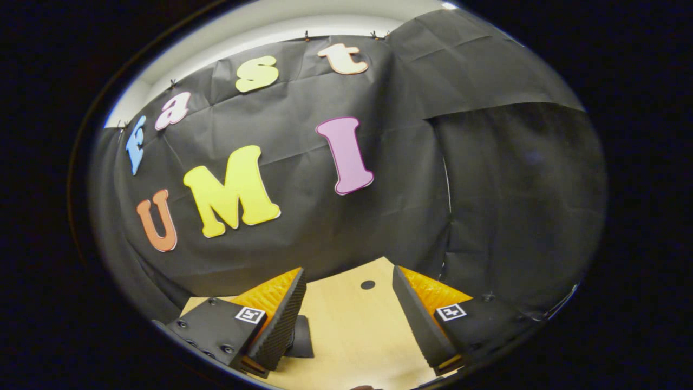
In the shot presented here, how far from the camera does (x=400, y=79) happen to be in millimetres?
736

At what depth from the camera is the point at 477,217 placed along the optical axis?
72.2cm

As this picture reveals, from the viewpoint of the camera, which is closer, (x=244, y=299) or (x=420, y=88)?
(x=244, y=299)

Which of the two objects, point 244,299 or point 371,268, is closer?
point 244,299

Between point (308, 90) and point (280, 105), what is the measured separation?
0.16 metres

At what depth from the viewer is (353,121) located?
713mm

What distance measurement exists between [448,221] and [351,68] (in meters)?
1.13

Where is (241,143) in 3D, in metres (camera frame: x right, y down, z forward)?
(-0.451, -0.271, 0.607)

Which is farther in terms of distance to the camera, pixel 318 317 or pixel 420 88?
pixel 420 88

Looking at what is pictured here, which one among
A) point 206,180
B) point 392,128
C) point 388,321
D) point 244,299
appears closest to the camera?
point 244,299

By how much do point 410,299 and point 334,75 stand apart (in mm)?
1011

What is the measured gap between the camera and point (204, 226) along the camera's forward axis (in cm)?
56.6

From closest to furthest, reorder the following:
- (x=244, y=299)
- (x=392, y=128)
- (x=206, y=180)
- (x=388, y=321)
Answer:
(x=244, y=299) < (x=388, y=321) < (x=206, y=180) < (x=392, y=128)

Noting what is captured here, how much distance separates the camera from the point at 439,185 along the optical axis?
816mm

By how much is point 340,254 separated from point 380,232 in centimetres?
21.9

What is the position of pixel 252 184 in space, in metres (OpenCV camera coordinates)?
(-0.385, -0.066, 0.629)

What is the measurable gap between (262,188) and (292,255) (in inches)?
13.83

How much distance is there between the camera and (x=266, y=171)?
64.5 centimetres

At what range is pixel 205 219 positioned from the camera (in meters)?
0.57

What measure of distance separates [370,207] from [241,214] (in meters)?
0.56

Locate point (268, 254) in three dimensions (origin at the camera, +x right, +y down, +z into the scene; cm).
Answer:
(-34.3, 27.0, 66.3)

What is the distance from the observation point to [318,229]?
0.71m

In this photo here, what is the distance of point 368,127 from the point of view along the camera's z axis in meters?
0.74
